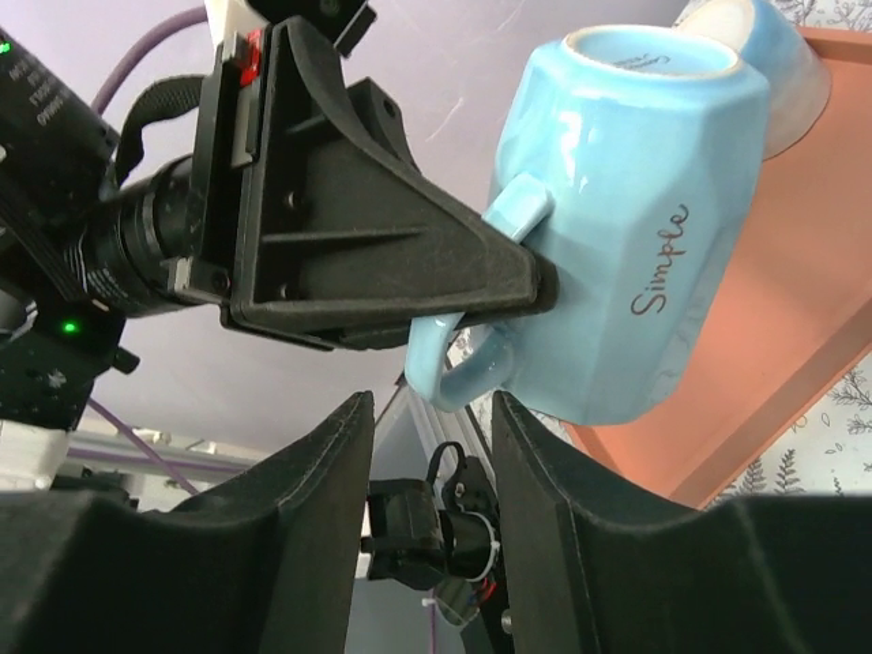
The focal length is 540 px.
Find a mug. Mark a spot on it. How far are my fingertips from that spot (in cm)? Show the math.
Where the fingertips would meet: at (431, 402), depth: about 14.9 cm
Mug: at (631, 146), depth: about 12.7 cm
Forward = object depth - fingertip depth = 12.7 - 14.9 = -2.2 cm
Right of the fingertips: about 4.8 cm
Down from the fingertips: about -6.4 cm
Total distance = sqrt(forward^2 + right^2 + down^2) = sqrt((-2.2)^2 + 4.8^2 + (-6.4)^2) = 8.3 cm
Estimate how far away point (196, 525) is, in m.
0.042
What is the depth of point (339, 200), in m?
0.160
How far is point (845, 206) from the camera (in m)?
0.339
